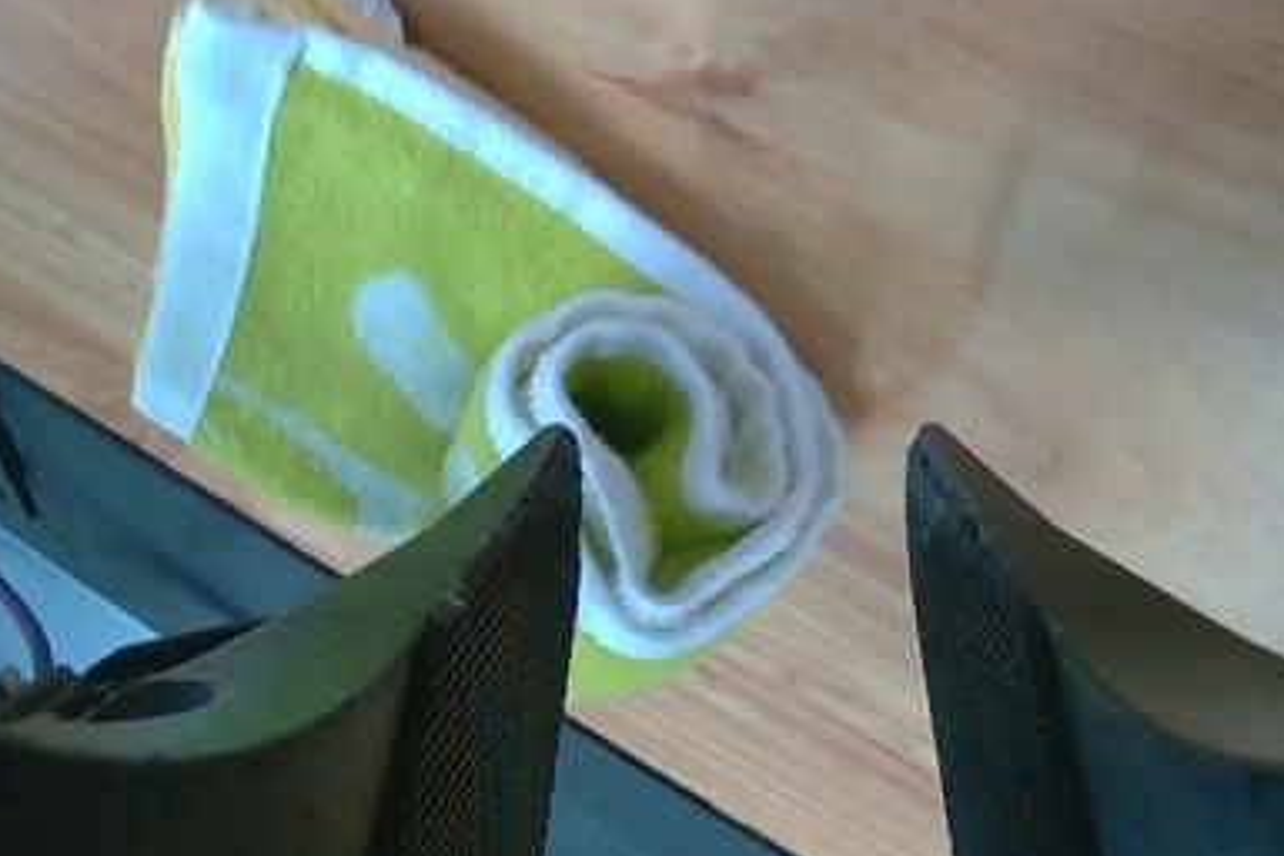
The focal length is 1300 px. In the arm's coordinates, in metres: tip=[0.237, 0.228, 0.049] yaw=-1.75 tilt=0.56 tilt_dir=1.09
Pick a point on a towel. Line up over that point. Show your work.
Towel: at (402, 285)
Where the gripper would land: (886, 279)
Error right in the picture ~ -0.077 m
Error up in the picture ~ -0.022 m
Picture right, in the arm's axes = (cos(yaw), sin(yaw)) = (cos(-1.75), sin(-1.75)) = (-0.178, -0.984)
Picture up, in the arm's axes = (-sin(yaw), cos(yaw)) = (0.984, -0.178)
Move = error right * picture right + error up * picture up = -0.077 * (-0.178, -0.984) + (-0.022) * (0.984, -0.178) = (-0.008, 0.080) m
New position = tip + move = (0.237, 0.228) + (-0.008, 0.080) = (0.229, 0.308) m
Length of the move = sqrt((-0.008)**2 + 0.080**2) = 0.080 m
Lined up to begin with (within 0.02 m)? 0.080 >= 0.02, so no
